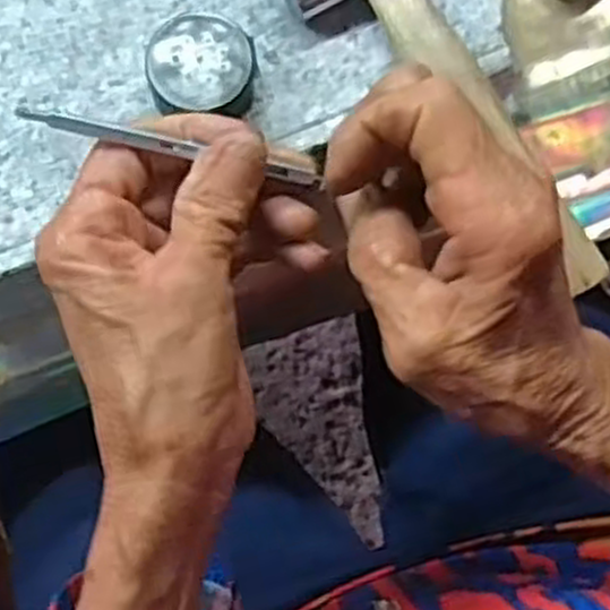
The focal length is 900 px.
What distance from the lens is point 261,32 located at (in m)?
0.338

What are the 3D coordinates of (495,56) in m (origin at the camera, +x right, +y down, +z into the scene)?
(0.070, -0.093, 0.343)

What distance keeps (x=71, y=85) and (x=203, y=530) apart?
172 mm

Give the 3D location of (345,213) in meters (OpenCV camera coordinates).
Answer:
(0.012, -0.028, 0.275)

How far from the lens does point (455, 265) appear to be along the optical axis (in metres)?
0.253

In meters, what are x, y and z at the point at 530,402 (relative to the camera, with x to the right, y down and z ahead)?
(0.062, 0.027, 0.260)

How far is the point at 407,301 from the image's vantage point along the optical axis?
25.3 centimetres

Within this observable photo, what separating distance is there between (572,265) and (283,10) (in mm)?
141

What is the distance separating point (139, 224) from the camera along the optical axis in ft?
0.879

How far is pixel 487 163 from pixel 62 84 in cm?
17.2

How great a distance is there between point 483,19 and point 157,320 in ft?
0.606

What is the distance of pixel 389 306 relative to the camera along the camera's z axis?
0.833 ft

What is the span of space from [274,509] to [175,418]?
0.783 ft

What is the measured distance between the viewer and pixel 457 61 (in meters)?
0.324

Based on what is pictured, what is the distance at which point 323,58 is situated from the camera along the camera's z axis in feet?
1.110

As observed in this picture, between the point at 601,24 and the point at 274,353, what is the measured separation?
0.756ft

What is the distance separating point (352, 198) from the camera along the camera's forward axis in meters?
0.273

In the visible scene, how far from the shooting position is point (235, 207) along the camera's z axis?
26.3 centimetres
